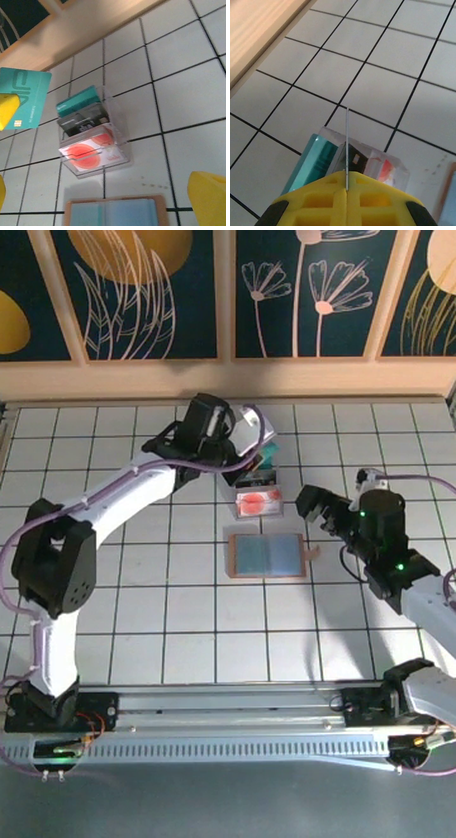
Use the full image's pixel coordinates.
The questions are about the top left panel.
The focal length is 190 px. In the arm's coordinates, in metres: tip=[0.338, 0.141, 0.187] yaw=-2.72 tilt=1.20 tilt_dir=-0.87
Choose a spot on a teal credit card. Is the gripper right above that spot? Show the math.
Teal credit card: at (27, 96)
Spot straight below the gripper: (185, 221)
Error right in the image ≈ -0.096 m
Error up in the image ≈ 0.115 m
Image right, in the arm's axes = (cos(yaw), sin(yaw)) = (cos(-2.72), sin(-2.72)) = (-0.912, -0.409)
Image up, in the arm's axes = (-sin(yaw), cos(yaw)) = (0.409, -0.912)
Move = error right · image right + error up · image up = -0.096 · (-0.912, -0.409) + 0.115 · (0.409, -0.912) = (0.135, -0.066) m
Goal = tip + move = (0.338, 0.141) + (0.135, -0.066) = (0.473, 0.075) m
Length of the move = √(0.135² + (-0.066)²) = 0.150 m
Lined up (within 0.02 m)? 0.150 ≥ 0.02, so no
